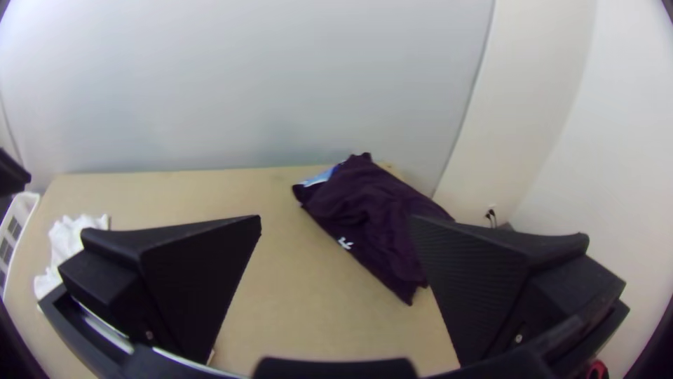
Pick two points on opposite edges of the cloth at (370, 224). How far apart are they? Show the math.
Actual size ≈ 16.2 cm
Opposite edges: (347, 250), (406, 184)
Size in the image = √((406 − 347)² + (250 − 184)²) = 89 px
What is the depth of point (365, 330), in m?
0.295
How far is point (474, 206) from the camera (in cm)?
110.9
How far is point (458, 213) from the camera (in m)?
1.087
